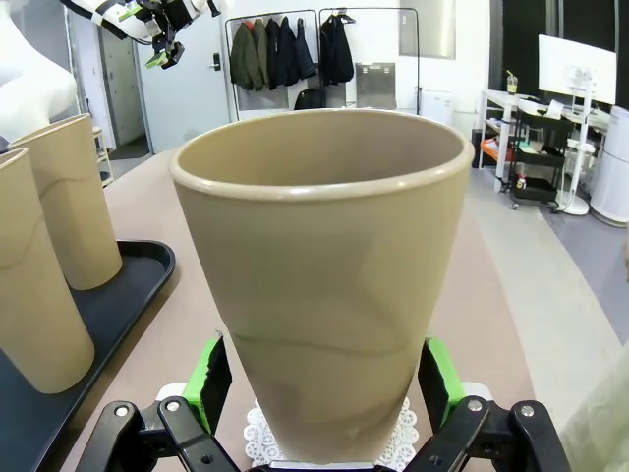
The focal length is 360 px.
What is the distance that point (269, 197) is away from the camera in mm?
61

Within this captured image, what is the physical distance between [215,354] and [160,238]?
0.990 feet

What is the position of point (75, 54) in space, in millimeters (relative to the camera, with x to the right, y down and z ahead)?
(-2342, -1884, 2530)

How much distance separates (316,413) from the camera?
10.5 cm

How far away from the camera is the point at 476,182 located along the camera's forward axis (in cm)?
267.0

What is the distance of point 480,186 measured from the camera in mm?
2617

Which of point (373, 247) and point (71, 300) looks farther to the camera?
point (71, 300)

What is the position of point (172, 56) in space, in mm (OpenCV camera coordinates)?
(-229, -306, 481)

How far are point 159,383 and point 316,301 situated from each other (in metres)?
0.190

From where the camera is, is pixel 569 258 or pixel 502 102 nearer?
pixel 569 258

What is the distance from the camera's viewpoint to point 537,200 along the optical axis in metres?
2.214

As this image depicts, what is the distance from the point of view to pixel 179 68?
11.769 feet

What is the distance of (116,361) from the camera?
0.228 metres

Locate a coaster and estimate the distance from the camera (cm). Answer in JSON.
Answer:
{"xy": [402, 445], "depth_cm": 16.9}

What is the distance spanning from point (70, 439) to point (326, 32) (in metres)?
3.707

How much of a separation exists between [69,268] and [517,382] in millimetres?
386

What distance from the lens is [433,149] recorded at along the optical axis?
10.3cm

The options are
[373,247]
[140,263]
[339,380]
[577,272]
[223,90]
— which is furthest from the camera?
[223,90]
